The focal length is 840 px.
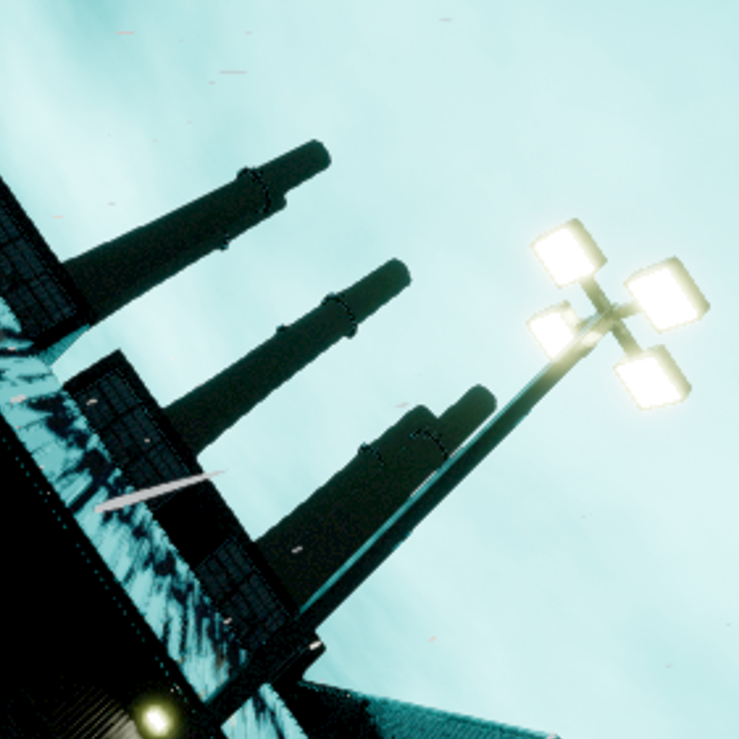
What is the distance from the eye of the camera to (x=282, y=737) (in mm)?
20349

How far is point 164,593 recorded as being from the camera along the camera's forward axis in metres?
18.3

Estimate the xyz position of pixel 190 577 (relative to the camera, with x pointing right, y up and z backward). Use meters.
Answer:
(-4.32, -4.89, -21.87)

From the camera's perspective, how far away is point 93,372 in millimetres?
25008

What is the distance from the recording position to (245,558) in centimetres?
2629

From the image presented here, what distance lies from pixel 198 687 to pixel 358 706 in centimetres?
907

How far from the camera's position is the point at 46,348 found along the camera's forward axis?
24.5m

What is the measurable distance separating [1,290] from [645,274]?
20473 mm

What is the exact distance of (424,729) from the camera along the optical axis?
21.5m

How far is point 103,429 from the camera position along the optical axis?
25.0 meters

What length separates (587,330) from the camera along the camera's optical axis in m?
9.49

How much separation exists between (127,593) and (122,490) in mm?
5274

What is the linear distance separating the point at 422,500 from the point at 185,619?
1202 cm

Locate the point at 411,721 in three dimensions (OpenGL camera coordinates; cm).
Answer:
(110, -844, -2219)

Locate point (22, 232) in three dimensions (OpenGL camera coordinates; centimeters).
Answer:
(-1012, 414, -2483)

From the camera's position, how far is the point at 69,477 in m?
16.9

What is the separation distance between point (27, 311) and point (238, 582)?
32.6 ft
